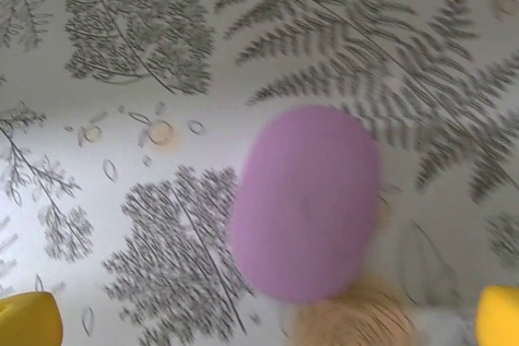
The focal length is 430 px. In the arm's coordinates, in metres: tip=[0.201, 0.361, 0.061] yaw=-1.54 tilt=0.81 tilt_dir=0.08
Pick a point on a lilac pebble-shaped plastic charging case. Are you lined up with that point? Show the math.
Lilac pebble-shaped plastic charging case: pixel (306, 204)
Where the gripper would land if lowered vertically: (275, 312)
Offset right in the image ≈ 0.010 m
Offset up in the image ≈ 0.028 m
Image right, in the arm's axes = (cos(yaw), sin(yaw)) = (cos(-1.54), sin(-1.54)) = (0.031, -1.000)
Image up, in the arm's axes = (-sin(yaw), cos(yaw)) = (1.000, 0.031)
Move = offset right × image right + offset up × image up = 0.010 × (0.031, -1.000) + 0.028 × (1.000, 0.031) = (0.028, -0.009) m
New position = tip + move = (0.201, 0.361) + (0.028, -0.009) = (0.229, 0.352) m
Distance to move = √(0.028² + (-0.009)²) = 0.029 m
Lined up (within 0.02 m)? 0.029 ≥ 0.02, so no
